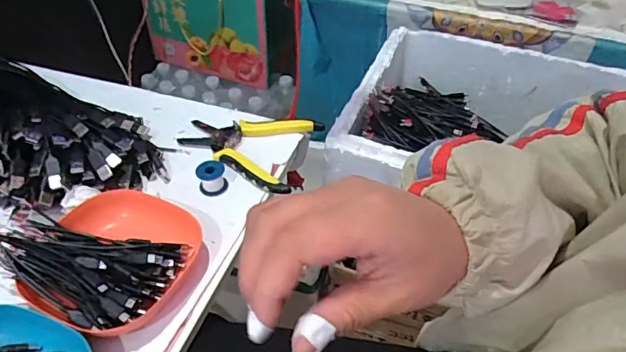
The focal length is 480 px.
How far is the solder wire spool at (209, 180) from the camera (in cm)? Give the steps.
Opposite edges: (208, 160), (215, 196)
True size across the line of sight: about 3.9 cm
Size in the image = sqrt((215 - 208)^2 + (196 - 160)^2) = 37 px
Distance = focal length * true size / size in the image = 480 * 3.9 / 37 = 50.6 cm
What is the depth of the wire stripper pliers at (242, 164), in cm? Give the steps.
Opposite edges: (195, 127), (322, 124)
True size across the line of sight: about 14.8 cm
Size in the image = sqrt((322 - 195)^2 + (127 - 124)^2) = 127 px
Distance = focal length * true size / size in the image = 480 * 14.8 / 127 = 55.9 cm
